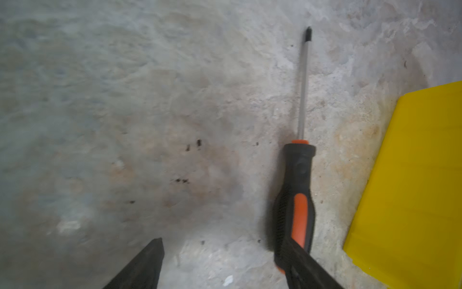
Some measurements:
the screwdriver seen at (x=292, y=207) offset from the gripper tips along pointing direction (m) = 0.029
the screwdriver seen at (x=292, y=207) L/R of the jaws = right
